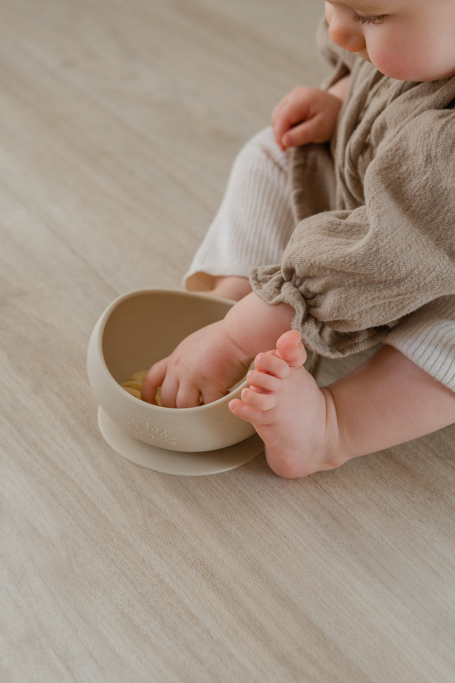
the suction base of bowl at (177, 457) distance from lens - 774 millimetres
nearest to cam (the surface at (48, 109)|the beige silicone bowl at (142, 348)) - The beige silicone bowl at (142, 348)
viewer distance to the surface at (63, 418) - 796 millimetres
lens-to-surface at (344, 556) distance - 730 millimetres
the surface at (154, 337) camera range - 828 millimetres
